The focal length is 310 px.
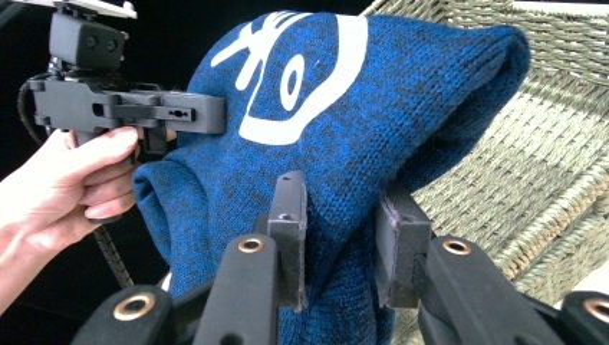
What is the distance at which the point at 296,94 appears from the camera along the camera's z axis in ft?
0.400

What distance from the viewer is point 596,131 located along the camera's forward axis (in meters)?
0.254

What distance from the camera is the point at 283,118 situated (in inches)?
4.99

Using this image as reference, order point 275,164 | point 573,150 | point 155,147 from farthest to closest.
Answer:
point 573,150
point 155,147
point 275,164

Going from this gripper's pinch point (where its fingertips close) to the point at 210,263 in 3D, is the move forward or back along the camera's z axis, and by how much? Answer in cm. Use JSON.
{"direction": "forward", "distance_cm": 3.9}

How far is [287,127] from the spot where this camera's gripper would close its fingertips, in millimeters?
29

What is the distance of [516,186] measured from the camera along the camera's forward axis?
261 millimetres

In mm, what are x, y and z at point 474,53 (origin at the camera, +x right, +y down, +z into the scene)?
(38, -26, 69)

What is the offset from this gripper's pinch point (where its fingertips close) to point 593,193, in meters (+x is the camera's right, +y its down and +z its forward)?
(0.118, 0.003, 0.023)

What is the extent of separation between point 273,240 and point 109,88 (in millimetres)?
218

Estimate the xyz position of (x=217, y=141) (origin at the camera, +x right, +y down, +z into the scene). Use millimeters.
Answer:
(-55, -20, 199)

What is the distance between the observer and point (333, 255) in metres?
0.083

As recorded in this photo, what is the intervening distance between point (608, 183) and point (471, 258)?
0.400ft

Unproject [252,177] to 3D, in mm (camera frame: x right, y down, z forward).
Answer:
(-22, 2, 131)

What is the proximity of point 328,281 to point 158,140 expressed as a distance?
179 millimetres

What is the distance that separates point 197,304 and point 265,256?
0.017m

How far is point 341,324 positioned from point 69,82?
20.5 centimetres

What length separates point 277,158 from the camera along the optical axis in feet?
0.391

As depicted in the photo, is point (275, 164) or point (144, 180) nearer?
point (275, 164)

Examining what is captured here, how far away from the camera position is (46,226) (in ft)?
0.730

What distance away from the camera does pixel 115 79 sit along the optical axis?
24.2 cm

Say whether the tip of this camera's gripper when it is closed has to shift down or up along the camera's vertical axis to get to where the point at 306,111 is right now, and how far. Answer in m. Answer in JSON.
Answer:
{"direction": "up", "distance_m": 0.028}

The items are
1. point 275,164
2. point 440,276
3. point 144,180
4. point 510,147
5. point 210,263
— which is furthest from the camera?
point 510,147

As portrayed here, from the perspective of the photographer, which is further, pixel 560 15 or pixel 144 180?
pixel 560 15

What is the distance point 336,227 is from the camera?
81 mm

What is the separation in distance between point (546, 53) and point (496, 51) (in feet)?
1.009

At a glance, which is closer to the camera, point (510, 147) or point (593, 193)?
point (593, 193)
